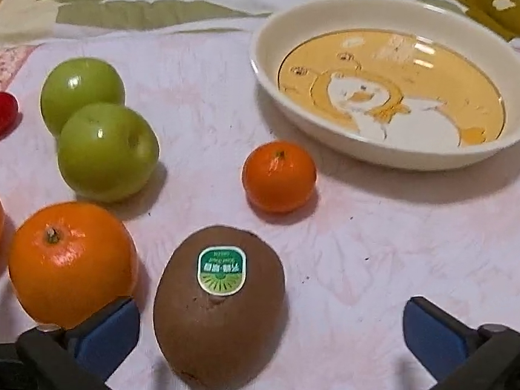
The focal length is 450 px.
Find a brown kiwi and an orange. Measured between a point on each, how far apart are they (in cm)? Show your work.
Brown kiwi: pixel (219, 340), depth ≈ 15.7 cm
Orange: pixel (71, 255), depth ≈ 16.7 cm
Offset in the image plane ≈ 6.7 cm
Depth offset = 16.7 - 15.7 = 1.0 cm
Straight-line distance = √(offset in the image plane² + depth offset²) = √(6.7² + 1.0²) = 6.8 cm
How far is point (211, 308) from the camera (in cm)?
15.9
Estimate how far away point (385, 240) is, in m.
0.223
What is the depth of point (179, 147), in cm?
27.1
